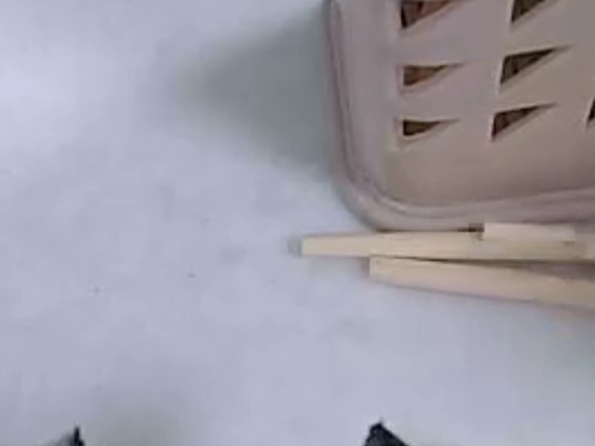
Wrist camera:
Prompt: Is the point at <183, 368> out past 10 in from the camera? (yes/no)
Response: no

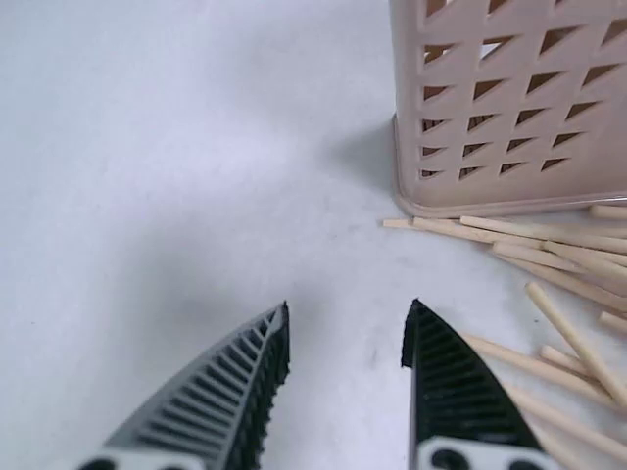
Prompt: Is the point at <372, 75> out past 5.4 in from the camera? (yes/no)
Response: yes

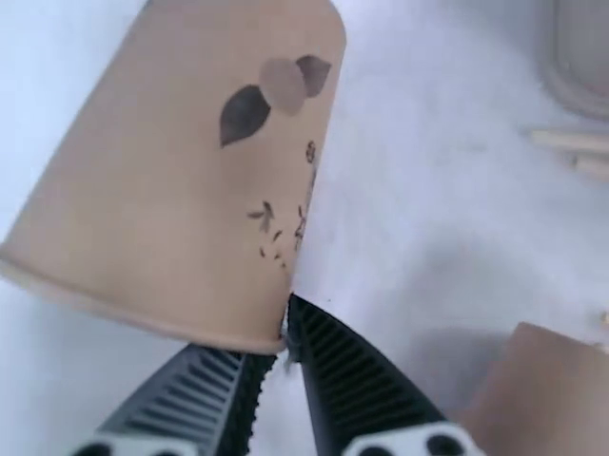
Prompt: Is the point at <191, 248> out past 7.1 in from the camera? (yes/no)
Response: no

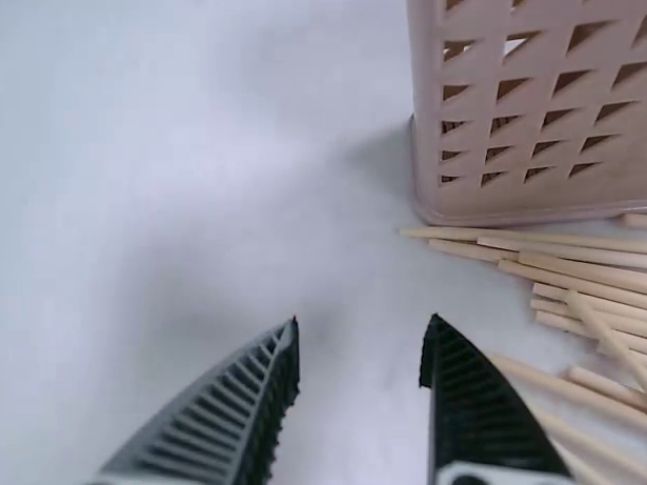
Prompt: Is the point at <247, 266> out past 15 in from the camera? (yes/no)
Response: no

